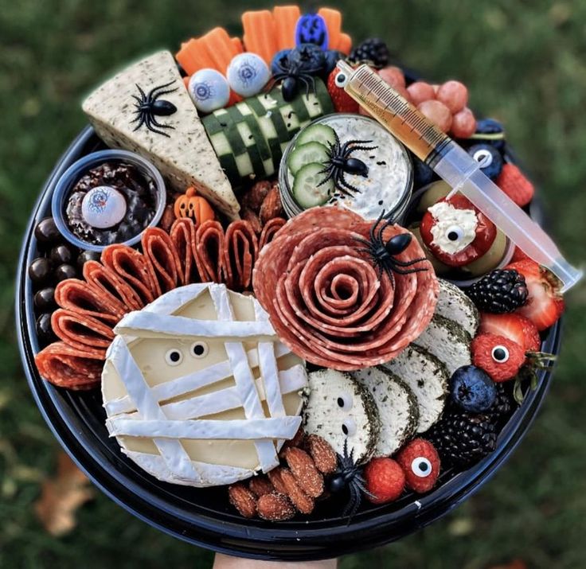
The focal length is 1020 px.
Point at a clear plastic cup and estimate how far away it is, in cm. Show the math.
Location: (85, 168)
Opposite edges: (51, 209), (158, 171)
Apparent span = √((158 − 51)² + (209 − 171)²) = 114 px
Physical span ≈ 6.4 cm
Distance = focal length × physical span ÷ apparent span = 1020 × 6.4 ÷ 114 = 57.3 cm
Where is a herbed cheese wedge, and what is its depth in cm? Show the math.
Location: (154, 146)
Opposite edges: (113, 78), (237, 218)
Apparent span = √((237 − 113)² + (218 − 78)²) = 187 px
Physical span ≈ 10.3 cm
Distance = focal length × physical span ÷ apparent span = 1020 × 10.3 ÷ 187 = 56.2 cm
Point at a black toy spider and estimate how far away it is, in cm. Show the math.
Location: (349, 481)
Opposite edges: (344, 440), (349, 522)
Apparent span = √((349 − 344)² + (522 − 440)²) = 82 px
Physical span ≈ 4.1 cm
Distance = focal length × physical span ÷ apparent span = 1020 × 4.1 ÷ 82 = 51.0 cm
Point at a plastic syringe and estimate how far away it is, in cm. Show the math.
Location: (454, 166)
Opposite edges: (339, 61), (576, 281)
Apparent span = √((576 − 339)² + (281 − 61)²) = 323 px
Physical span ≈ 17.4 cm
Distance = focal length × physical span ÷ apparent span = 1020 × 17.4 ÷ 323 = 54.9 cm
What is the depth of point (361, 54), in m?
0.59
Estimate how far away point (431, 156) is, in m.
0.55
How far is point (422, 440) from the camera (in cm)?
52.1
